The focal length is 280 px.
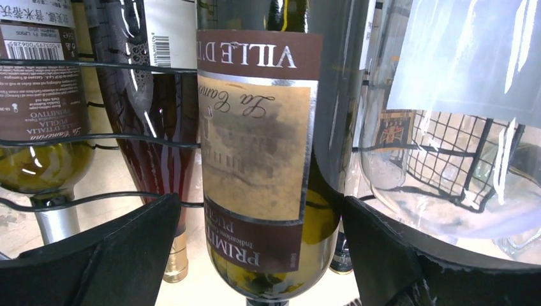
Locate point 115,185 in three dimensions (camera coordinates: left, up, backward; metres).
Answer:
(0.170, -0.034, -0.292)

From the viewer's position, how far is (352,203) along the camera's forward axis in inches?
5.06

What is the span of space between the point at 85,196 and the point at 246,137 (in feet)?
0.901

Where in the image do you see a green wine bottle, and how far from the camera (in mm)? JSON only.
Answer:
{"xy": [255, 146], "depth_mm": 105}

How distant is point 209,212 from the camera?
0.434 ft

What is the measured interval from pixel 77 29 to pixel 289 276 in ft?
0.807

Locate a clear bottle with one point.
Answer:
(459, 127)

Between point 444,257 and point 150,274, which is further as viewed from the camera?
point 150,274

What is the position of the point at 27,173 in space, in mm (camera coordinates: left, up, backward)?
(186, -15, -205)

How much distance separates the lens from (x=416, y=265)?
0.071m

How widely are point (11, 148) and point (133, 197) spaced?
12.3 cm

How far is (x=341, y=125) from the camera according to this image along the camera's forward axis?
0.363 ft

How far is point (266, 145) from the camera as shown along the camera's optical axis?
0.104 meters

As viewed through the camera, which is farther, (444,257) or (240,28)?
(240,28)

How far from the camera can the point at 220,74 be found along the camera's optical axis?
0.100 meters

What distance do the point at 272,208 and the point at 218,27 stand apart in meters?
0.072

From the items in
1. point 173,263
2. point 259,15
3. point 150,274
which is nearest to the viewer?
point 259,15

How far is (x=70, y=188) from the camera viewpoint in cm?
23.5

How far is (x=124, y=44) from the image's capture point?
173 millimetres
